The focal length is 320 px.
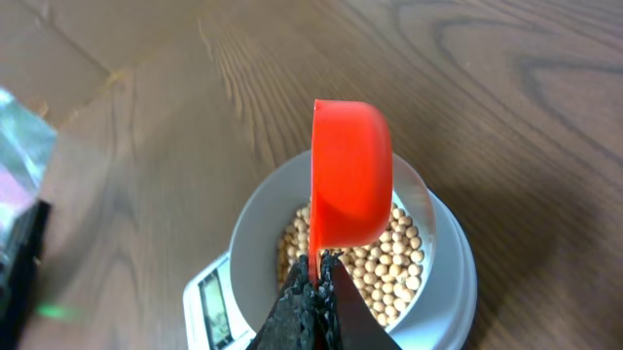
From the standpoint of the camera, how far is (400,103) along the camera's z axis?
30.9 cm

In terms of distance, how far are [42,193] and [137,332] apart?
0.49m

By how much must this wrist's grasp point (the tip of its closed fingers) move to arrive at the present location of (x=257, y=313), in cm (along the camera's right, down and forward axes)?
(-2.7, 4.2, 7.7)

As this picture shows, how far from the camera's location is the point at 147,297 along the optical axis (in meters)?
0.33

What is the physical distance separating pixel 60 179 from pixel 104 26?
0.37 meters

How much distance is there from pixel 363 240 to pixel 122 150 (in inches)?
22.42

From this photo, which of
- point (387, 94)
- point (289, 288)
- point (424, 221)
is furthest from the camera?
point (387, 94)

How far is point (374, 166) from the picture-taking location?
3.86 inches

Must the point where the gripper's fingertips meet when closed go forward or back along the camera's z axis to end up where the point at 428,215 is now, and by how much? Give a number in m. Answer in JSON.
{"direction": "forward", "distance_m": 0.064}

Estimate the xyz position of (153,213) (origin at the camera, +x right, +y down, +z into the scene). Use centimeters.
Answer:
(-19.8, 5.1, 40.2)

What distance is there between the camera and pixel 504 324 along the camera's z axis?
0.589 feet

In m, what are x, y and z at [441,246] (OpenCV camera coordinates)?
(0.075, 0.042, 0.179)

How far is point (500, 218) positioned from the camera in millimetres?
211

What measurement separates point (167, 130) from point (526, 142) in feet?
1.57

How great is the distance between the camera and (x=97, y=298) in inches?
14.23

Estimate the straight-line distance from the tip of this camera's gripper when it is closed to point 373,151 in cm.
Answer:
4.7

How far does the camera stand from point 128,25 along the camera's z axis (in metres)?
0.74

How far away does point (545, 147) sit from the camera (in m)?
0.22

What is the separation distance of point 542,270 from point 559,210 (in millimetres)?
42

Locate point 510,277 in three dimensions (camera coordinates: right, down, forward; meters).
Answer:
(0.123, 0.063, 0.190)

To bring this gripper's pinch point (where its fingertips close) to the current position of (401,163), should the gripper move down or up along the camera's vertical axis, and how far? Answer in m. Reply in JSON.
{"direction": "up", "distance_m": 0.040}

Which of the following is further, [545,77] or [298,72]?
[298,72]

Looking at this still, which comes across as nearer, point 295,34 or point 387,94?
point 387,94

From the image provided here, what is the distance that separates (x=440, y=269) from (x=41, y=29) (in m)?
0.92

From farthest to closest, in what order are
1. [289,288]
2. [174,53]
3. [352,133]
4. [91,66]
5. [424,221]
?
[91,66], [174,53], [424,221], [352,133], [289,288]

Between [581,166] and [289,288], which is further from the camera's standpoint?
[581,166]

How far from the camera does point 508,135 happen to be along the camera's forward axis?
0.24 meters
